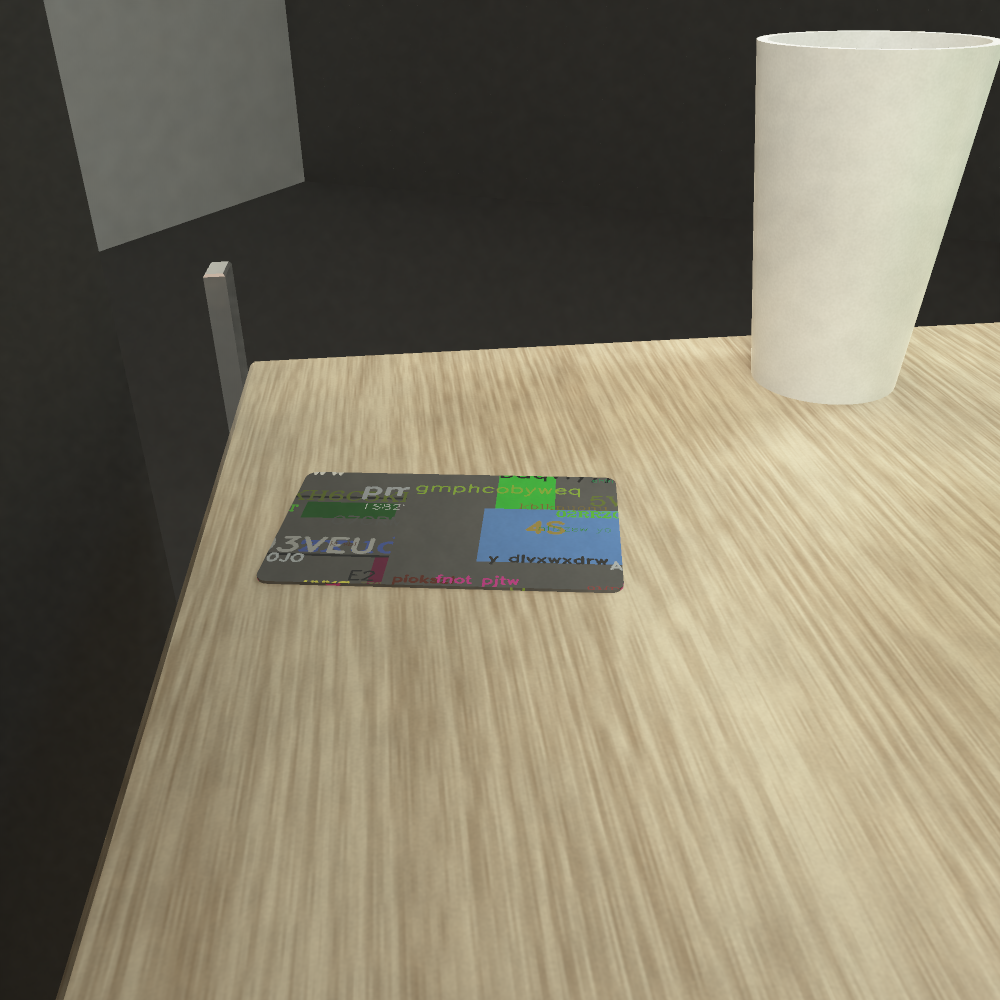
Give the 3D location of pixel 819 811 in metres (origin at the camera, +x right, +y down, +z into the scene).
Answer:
(0.054, 0.053, 0.164)

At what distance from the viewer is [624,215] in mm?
3596

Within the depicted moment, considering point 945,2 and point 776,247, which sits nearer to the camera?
point 776,247

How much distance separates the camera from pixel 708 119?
3.406 m

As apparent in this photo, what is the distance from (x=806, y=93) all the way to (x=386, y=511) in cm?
16.2

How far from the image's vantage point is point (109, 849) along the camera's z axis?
0.159 metres

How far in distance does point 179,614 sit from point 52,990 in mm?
120

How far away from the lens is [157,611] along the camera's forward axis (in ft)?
1.241

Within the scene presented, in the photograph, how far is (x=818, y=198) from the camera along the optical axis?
10.85 inches

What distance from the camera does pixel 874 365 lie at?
301mm

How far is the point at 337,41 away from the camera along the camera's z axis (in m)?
3.850

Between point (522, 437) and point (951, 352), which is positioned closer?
point (522, 437)

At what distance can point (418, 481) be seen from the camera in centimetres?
26.5

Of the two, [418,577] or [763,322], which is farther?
[763,322]

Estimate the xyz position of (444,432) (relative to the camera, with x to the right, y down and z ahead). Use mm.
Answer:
(-17, -21, 294)

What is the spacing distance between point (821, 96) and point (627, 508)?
0.124m

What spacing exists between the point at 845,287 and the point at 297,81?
418.7cm
